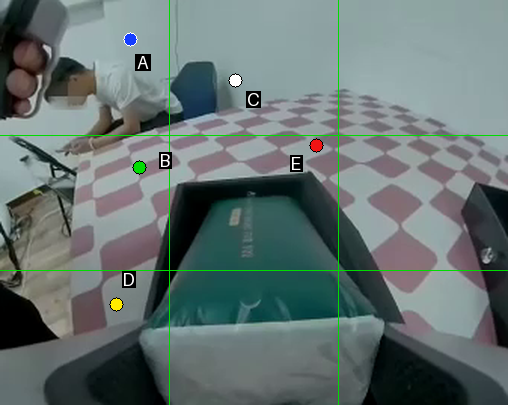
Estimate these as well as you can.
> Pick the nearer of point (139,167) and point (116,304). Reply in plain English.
That would be point (116,304).
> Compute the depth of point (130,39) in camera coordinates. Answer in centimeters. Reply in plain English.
Roughly 159.5 cm from the viewpoint.
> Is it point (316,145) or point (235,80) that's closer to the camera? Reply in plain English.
Point (316,145) is closest.
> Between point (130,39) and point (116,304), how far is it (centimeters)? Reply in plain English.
Looks like 224.1 cm.
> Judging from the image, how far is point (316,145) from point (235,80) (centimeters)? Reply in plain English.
I'd say 136.4 cm.
